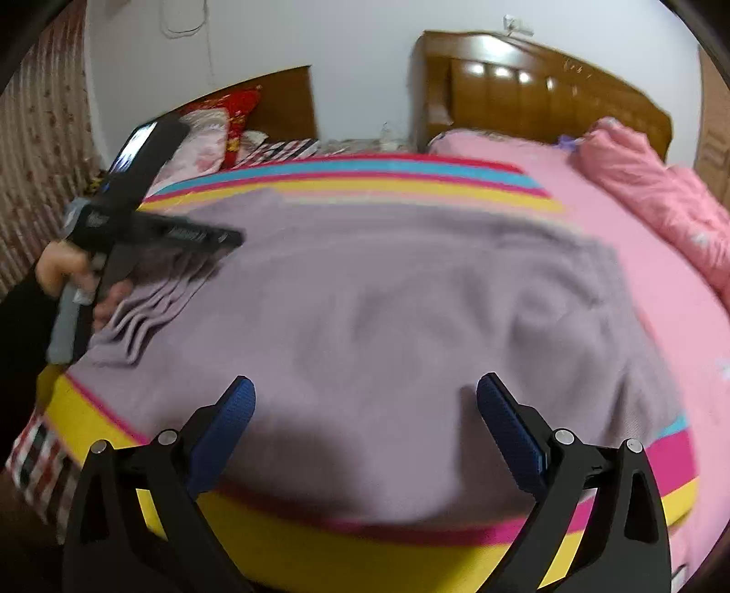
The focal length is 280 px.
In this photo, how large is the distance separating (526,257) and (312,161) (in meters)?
0.413

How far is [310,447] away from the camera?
11.0 cm

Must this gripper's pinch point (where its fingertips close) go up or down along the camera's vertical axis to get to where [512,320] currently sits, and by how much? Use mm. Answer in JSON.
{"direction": "up", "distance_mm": 26}

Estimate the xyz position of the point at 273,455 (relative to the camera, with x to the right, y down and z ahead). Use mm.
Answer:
(-42, 68, 107)

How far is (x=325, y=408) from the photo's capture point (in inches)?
4.85

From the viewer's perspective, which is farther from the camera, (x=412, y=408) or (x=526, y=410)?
(x=412, y=408)

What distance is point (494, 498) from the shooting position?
0.278 ft

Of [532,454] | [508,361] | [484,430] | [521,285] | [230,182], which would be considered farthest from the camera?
[230,182]

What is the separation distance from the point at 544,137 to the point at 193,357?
5.368ft

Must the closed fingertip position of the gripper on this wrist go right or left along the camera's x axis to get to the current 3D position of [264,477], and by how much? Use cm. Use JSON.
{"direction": "left", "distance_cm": 4.6}

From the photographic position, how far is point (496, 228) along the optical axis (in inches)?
8.49

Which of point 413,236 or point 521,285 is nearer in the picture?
point 521,285

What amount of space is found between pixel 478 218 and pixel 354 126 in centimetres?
148.0

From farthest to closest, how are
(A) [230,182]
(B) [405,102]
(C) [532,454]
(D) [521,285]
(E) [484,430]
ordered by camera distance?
1. (B) [405,102]
2. (A) [230,182]
3. (D) [521,285]
4. (E) [484,430]
5. (C) [532,454]

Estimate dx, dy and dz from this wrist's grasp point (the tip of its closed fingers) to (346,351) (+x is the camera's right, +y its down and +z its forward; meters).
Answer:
(-0.012, -0.011, 0.017)

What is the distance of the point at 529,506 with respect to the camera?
0.079 metres

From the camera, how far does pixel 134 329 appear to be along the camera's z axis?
15.7cm

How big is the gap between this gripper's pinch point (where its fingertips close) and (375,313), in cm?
4.5

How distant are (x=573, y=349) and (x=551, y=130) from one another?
1541 millimetres

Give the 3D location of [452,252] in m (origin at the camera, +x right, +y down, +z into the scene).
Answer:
(0.064, -0.038, 0.203)

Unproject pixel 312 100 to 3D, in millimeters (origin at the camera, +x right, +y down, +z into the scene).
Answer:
(-309, -1127, 1257)

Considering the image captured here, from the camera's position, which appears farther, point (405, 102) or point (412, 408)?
point (405, 102)

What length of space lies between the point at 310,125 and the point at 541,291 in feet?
5.348

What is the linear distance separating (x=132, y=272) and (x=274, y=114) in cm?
159.0

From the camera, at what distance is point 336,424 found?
117mm

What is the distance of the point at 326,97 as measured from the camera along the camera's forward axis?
1255 millimetres

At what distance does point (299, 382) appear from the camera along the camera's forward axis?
0.135 m
